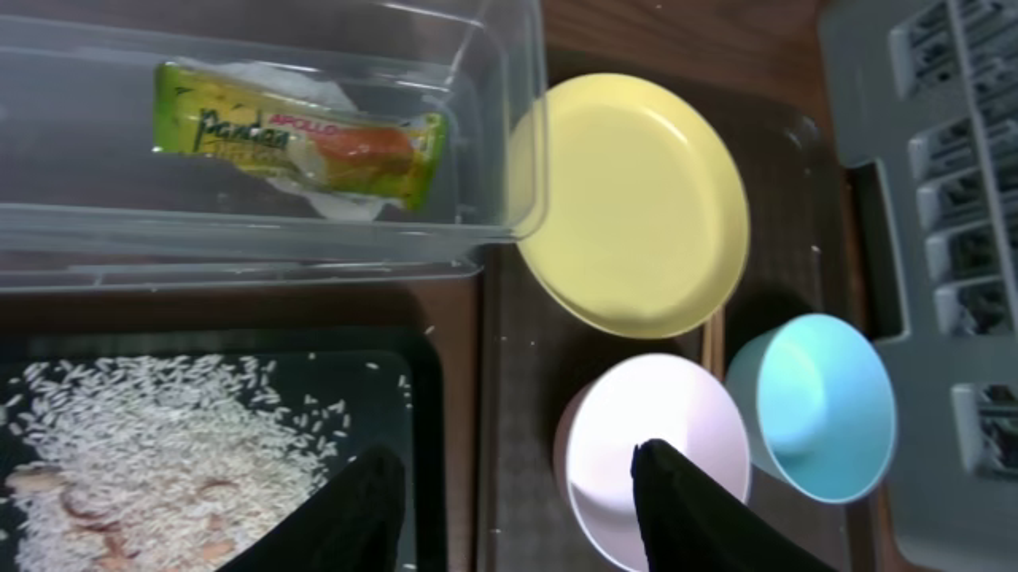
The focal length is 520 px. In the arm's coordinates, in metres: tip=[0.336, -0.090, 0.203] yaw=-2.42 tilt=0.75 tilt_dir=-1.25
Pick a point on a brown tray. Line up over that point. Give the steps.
Brown tray: pixel (546, 355)
Going straight down, the gripper lands at: (381, 422)
Offset right in the picture ~ 0.097 m
Offset up in the picture ~ 0.041 m
Picture right, in the arm's axes = (cos(yaw), sin(yaw)) = (cos(-2.42), sin(-2.42)) = (-0.751, -0.661)
Picture up, in the arm's axes = (-sin(yaw), cos(yaw)) = (0.661, -0.751)
Move = offset right * picture right + offset up * picture up = 0.097 * (-0.751, -0.661) + 0.041 * (0.661, -0.751) = (-0.046, -0.095) m
Goal = tip + move = (0.336, -0.090) + (-0.046, -0.095) = (0.290, -0.185) m
Distance to move = sqrt((-0.046)**2 + (-0.095)**2) = 0.106 m
Already lined up (within 0.02 m)? 0.106 >= 0.02, so no
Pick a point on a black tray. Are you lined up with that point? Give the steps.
Black tray: pixel (334, 375)
Going straight down, the gripper lands at: (381, 422)
Offset right in the picture ~ -0.027 m
Offset up in the picture ~ 0.025 m
Picture right, in the arm's axes = (cos(yaw), sin(yaw)) = (cos(-2.42), sin(-2.42)) = (-0.751, -0.661)
Picture up, in the arm's axes = (-sin(yaw), cos(yaw)) = (0.661, -0.751)
Move = offset right * picture right + offset up * picture up = -0.027 * (-0.751, -0.661) + 0.025 * (0.661, -0.751) = (0.037, -0.001) m
Goal = tip + move = (0.336, -0.090) + (0.037, -0.001) = (0.373, -0.091) m
Distance to move = sqrt(0.037**2 + (-0.001)**2) = 0.037 m
Lined up (within 0.02 m)? 0.037 >= 0.02, so no
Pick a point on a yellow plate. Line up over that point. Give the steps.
Yellow plate: pixel (633, 251)
Going straight down, the gripper lands at: (381, 422)
Offset right in the picture ~ 0.161 m
Offset up in the picture ~ 0.114 m
Picture right, in the arm's axes = (cos(yaw), sin(yaw)) = (cos(-2.42), sin(-2.42)) = (-0.751, -0.661)
Picture up, in the arm's axes = (-sin(yaw), cos(yaw)) = (0.661, -0.751)
Move = offset right * picture right + offset up * picture up = 0.161 * (-0.751, -0.661) + 0.114 * (0.661, -0.751) = (-0.046, -0.192) m
Goal = tip + move = (0.336, -0.090) + (-0.046, -0.192) = (0.290, -0.282) m
Distance to move = sqrt((-0.046)**2 + (-0.192)**2) = 0.197 m
Already lined up (within 0.02 m)? 0.197 >= 0.02, so no
